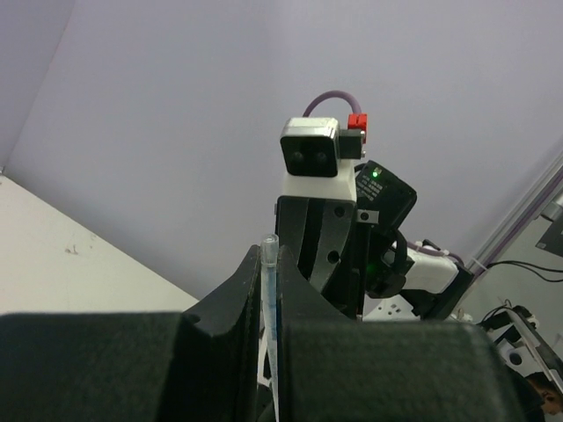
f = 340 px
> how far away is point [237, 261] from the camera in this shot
81.7 centimetres
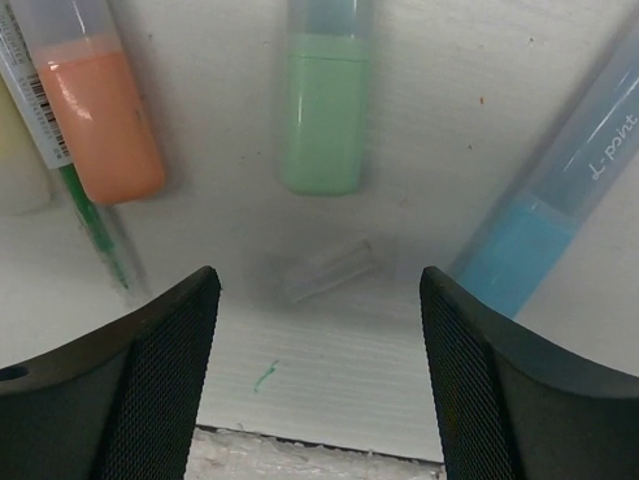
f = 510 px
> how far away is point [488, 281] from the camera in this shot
16.2 centimetres
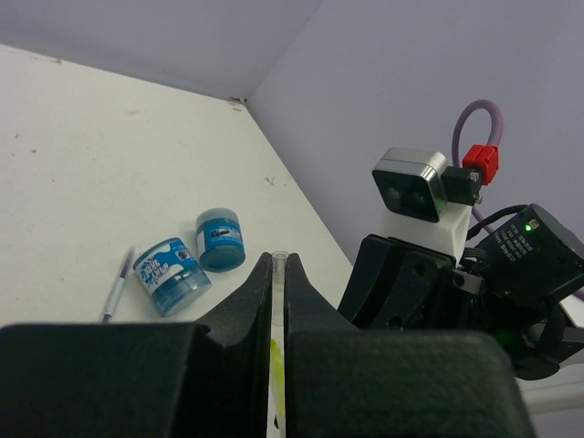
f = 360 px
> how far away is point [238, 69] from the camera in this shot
86.5 centimetres
